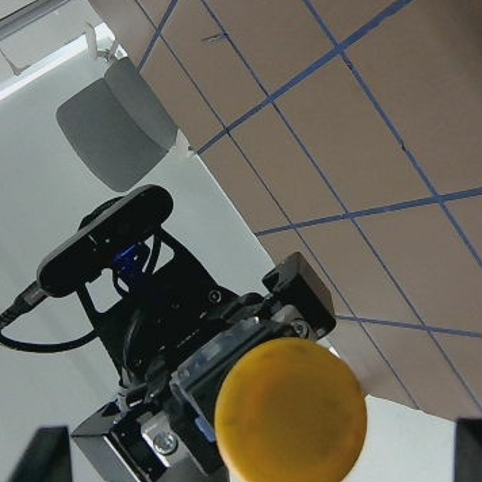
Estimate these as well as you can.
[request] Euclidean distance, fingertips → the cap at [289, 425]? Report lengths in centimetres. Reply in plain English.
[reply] Measured from the fingertips, the cap at [289, 425] is 0.8 cm away.
